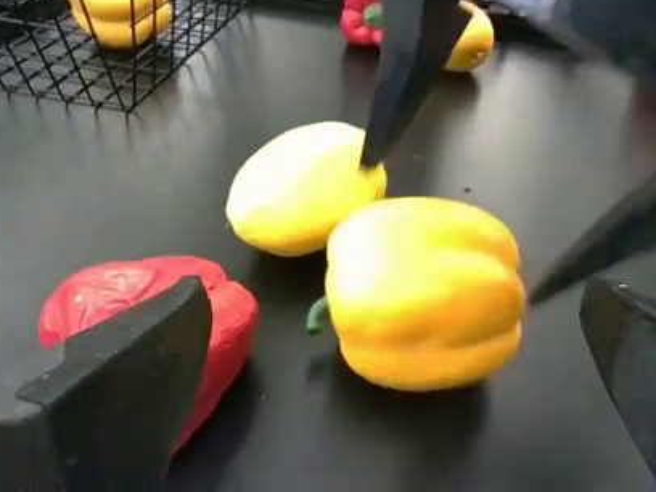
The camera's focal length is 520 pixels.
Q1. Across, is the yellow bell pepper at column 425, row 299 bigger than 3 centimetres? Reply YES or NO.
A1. YES.

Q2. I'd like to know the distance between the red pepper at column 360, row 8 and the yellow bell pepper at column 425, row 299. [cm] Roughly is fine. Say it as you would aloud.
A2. Thirty-five centimetres.

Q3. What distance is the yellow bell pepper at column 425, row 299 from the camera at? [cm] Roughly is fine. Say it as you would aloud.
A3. Eighteen centimetres.

